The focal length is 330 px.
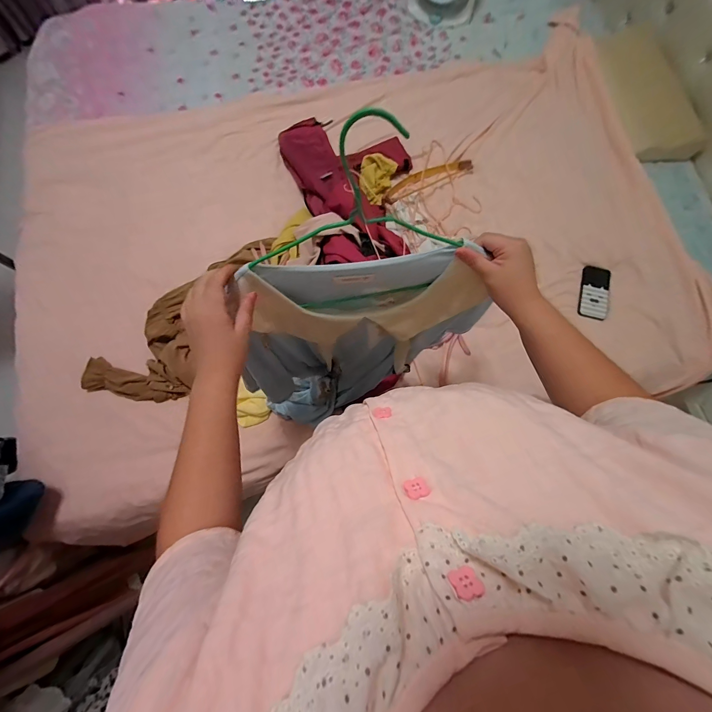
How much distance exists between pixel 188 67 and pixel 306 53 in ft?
1.280

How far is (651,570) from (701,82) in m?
1.438

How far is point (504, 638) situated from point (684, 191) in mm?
1361

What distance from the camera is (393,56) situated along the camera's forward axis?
1.099 m

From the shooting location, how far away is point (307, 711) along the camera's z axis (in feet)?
0.423

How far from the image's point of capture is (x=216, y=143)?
996 millimetres

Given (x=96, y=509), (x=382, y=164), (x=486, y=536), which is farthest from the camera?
(x=382, y=164)

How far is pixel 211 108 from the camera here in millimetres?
1019

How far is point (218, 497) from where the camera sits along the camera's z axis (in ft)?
1.135

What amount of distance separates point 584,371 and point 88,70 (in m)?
1.636

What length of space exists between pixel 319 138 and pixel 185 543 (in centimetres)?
106.3

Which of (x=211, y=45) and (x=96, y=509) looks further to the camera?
(x=211, y=45)

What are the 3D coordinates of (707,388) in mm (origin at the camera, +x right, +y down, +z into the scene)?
(1024, 96, 950)

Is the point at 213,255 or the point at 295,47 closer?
the point at 213,255

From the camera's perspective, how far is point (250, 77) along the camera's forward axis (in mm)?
1064

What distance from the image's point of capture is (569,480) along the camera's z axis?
196 mm

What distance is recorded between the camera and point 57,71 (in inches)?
41.74

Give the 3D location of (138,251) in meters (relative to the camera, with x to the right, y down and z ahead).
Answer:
(-0.609, -0.292, 0.915)

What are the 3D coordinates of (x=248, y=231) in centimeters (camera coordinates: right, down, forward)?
(-32.6, -37.9, 99.4)

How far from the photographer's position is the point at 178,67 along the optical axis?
107.0 cm

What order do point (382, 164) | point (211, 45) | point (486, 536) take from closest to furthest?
point (486, 536), point (382, 164), point (211, 45)

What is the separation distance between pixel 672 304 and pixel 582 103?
63.7 cm
